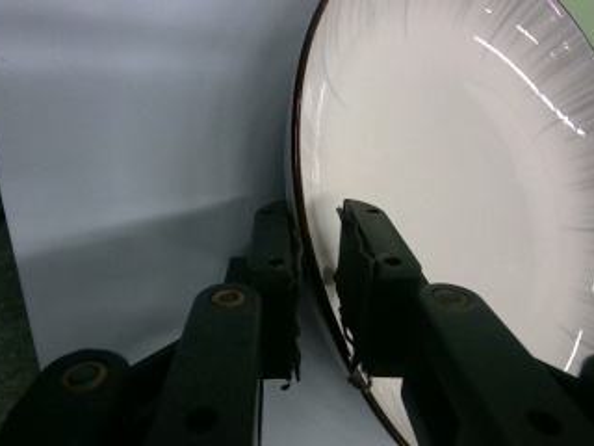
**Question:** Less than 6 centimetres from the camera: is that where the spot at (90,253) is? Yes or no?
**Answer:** No.

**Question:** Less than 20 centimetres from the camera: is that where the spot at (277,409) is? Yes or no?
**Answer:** Yes.

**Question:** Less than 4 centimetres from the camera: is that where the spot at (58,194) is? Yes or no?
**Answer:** No.

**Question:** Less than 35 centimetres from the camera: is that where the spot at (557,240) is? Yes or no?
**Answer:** Yes.

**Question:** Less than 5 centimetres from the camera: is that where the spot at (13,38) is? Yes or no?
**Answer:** No.

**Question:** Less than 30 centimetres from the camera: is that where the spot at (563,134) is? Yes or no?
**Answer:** Yes.

